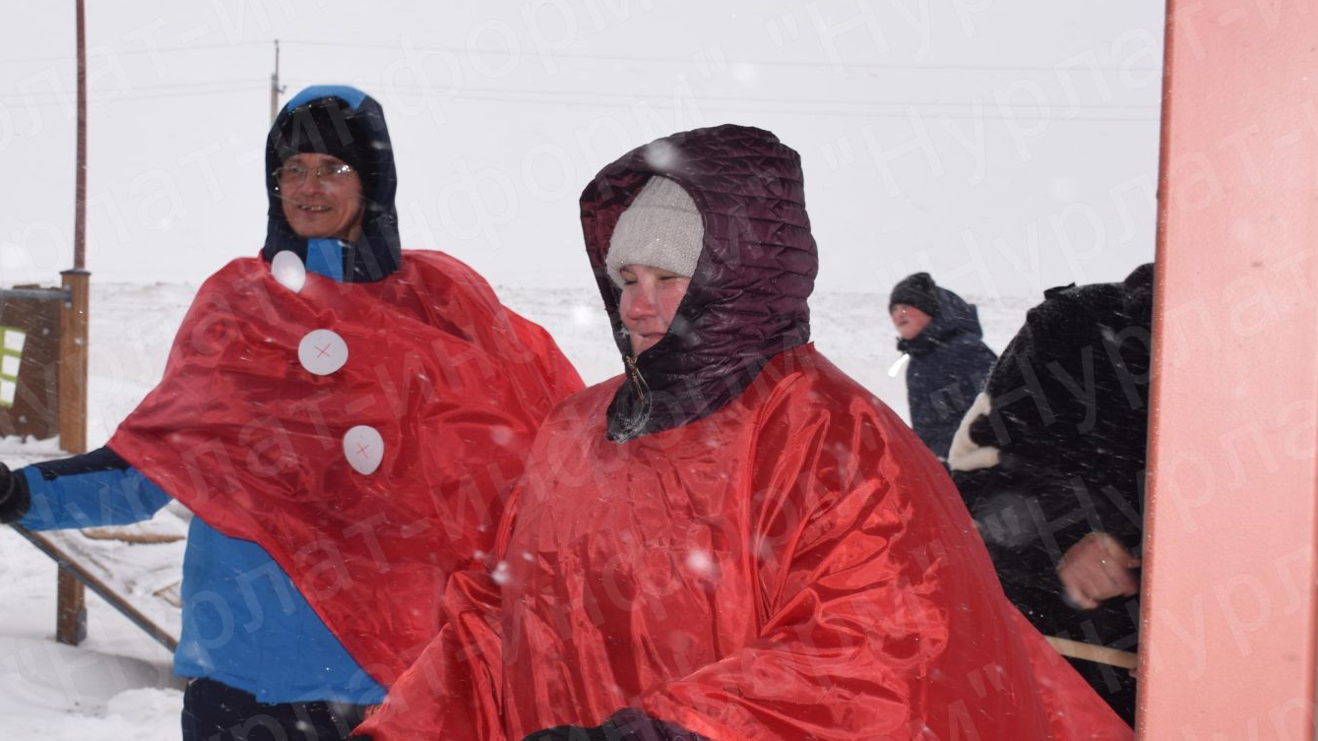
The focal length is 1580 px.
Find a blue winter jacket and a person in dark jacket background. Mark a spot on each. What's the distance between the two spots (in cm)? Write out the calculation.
Blue winter jacket: at (218, 576), depth ≈ 290.0 cm
Person in dark jacket background: at (1070, 481), depth ≈ 283.4 cm
Difference across the image ≈ 155.1 cm
Depth difference = 290.0 - 283.4 = 6.6 cm
Distance = √(difference across the image² + depth difference²) = √(155.1² + 6.6²) = 155.2 cm
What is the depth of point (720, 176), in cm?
198.5
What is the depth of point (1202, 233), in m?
1.530
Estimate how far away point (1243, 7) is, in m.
1.511
